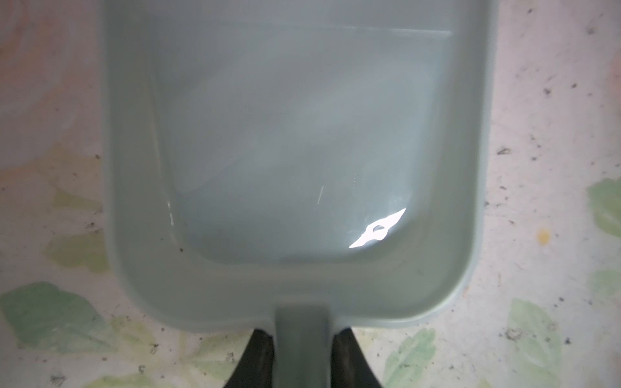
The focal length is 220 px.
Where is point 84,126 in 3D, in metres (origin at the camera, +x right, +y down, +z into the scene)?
(-0.096, -0.025, 0.096)

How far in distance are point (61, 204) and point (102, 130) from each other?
36mm

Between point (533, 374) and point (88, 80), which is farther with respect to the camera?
point (533, 374)

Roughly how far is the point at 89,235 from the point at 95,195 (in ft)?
0.058

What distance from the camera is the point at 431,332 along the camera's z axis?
114 mm

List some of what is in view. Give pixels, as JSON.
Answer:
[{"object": "grey-blue plastic dustpan", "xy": [295, 134]}]

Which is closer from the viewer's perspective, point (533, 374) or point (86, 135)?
point (86, 135)

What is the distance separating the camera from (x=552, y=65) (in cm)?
10.7

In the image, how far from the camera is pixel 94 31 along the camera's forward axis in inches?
3.67

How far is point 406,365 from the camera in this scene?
115 millimetres

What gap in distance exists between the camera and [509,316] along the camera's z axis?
0.382 ft

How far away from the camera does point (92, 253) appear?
100mm

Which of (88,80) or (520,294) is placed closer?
(88,80)

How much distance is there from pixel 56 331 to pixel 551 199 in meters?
0.251

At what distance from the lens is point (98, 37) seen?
93 mm

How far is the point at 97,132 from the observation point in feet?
0.316

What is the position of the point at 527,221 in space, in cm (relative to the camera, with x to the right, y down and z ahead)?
(11.6, 1.7, 11.3)

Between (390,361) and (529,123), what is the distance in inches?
5.26
